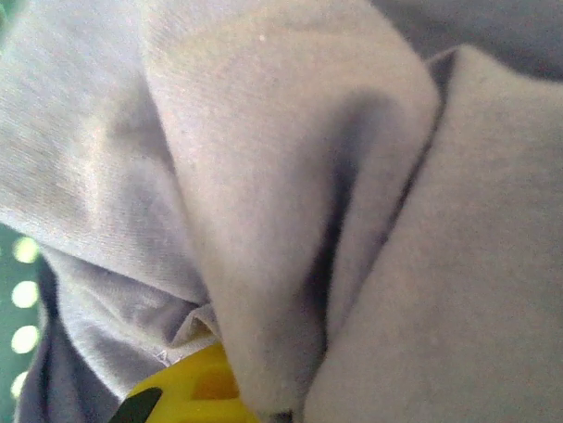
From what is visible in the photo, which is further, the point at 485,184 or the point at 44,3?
the point at 44,3

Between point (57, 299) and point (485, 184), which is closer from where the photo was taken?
point (485, 184)

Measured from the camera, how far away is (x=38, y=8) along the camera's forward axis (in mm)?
116

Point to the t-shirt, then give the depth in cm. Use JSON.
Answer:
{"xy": [263, 173], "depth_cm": 6.9}

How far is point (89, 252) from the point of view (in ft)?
0.362

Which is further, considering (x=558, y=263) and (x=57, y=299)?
(x=57, y=299)

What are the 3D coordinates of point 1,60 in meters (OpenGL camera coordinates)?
(-0.088, 0.047, -0.113)

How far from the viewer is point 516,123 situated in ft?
0.175

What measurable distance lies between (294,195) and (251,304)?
0.022 m

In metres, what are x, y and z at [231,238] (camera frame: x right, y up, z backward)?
(-0.010, -0.005, -0.071)

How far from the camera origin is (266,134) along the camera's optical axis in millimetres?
70

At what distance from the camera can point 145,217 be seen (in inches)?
4.36

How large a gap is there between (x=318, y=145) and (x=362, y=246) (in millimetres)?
21

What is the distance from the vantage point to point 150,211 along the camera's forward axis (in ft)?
0.363

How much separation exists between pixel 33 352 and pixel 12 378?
0.051ft

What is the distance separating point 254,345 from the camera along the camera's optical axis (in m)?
0.066

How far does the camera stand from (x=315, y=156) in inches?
2.71

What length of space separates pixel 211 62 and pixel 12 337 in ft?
0.543
